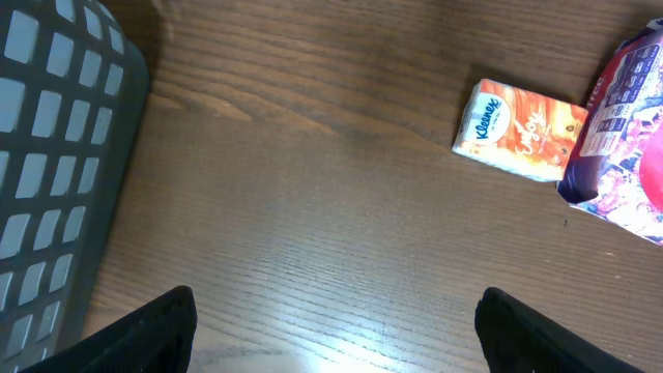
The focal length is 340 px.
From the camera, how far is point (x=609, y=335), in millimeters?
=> It's about 250 millimeters away.
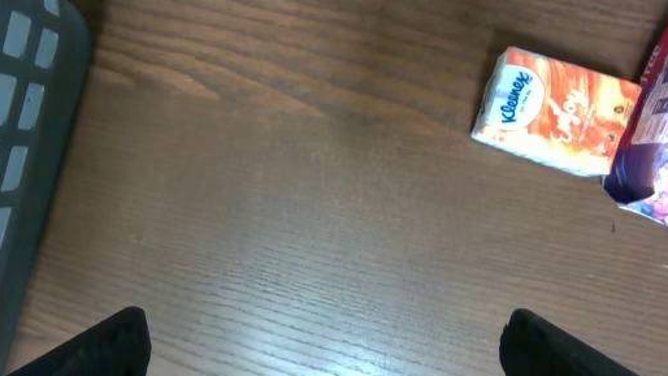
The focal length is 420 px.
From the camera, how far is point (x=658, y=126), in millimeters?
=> It's about 215 millimeters away.
